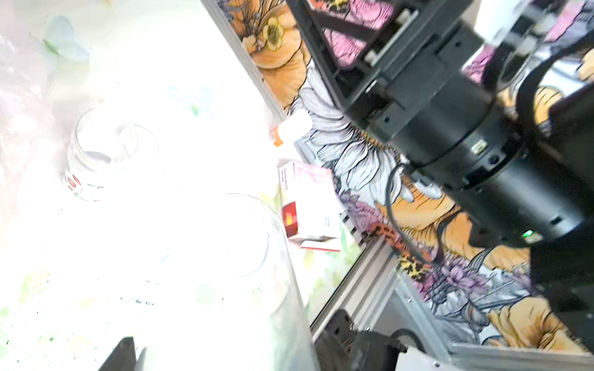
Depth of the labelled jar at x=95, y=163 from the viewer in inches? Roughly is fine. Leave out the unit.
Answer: 11
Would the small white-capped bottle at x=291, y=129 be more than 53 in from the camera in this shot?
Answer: No
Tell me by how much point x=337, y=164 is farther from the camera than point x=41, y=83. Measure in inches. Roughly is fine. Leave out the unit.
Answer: 24
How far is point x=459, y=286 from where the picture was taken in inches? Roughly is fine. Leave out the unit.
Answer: 30
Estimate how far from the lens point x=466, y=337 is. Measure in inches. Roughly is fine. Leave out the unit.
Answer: 31
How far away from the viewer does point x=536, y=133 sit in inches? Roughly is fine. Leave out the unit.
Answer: 8
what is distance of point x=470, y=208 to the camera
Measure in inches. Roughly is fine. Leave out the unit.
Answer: 9
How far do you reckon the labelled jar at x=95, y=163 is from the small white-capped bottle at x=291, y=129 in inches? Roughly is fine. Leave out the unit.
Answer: 15
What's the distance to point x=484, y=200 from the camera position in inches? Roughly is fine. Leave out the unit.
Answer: 9
